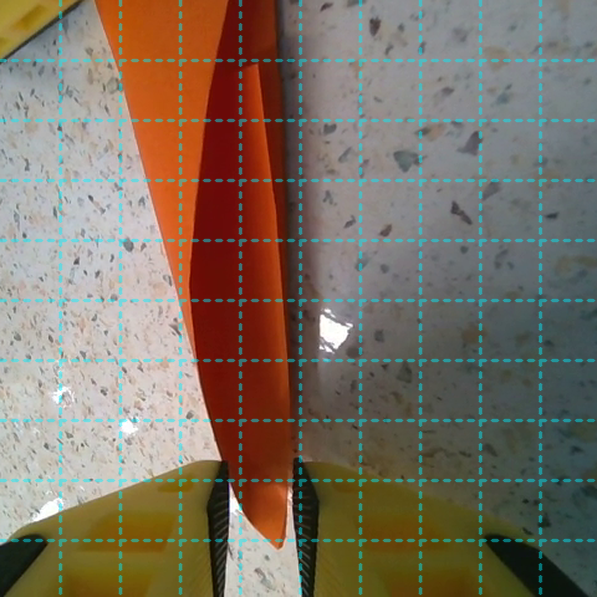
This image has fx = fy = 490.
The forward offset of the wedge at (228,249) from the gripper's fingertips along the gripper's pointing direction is 2.0 cm.
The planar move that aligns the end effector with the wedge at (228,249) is 0.6 cm left and 4.0 cm up.
